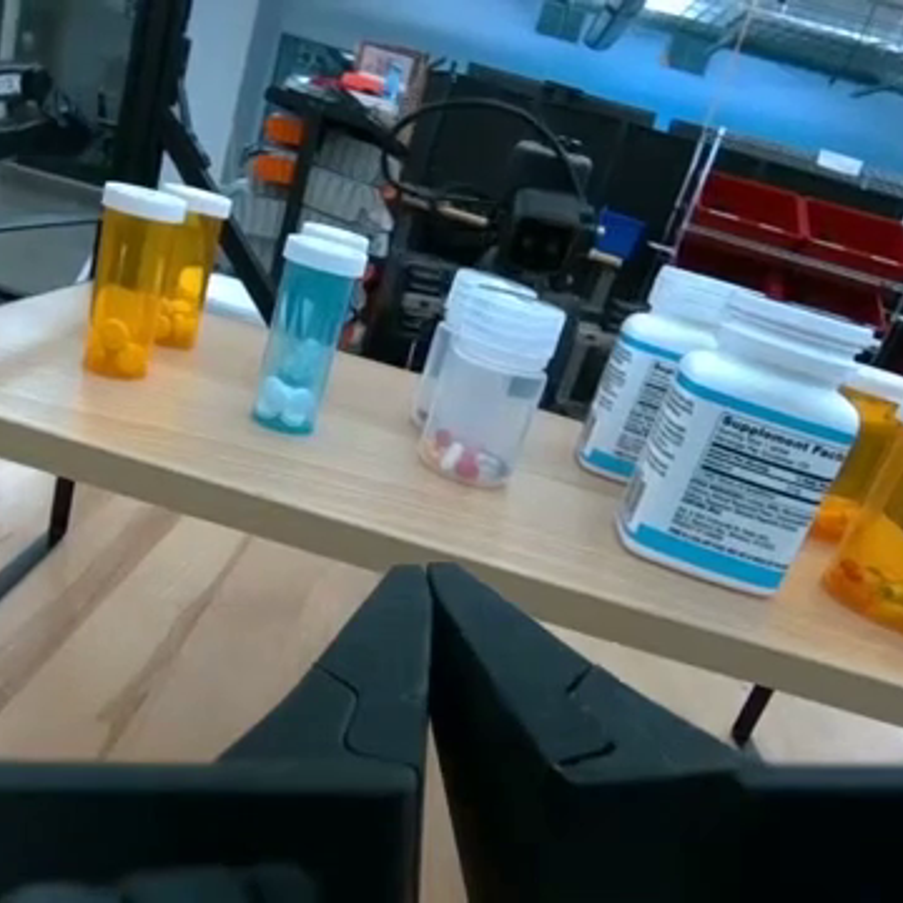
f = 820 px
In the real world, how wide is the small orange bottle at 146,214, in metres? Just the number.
0.022

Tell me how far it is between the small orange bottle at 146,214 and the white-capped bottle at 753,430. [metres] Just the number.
0.193

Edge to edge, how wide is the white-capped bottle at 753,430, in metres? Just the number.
0.050

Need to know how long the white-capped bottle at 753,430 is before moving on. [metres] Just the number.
0.082

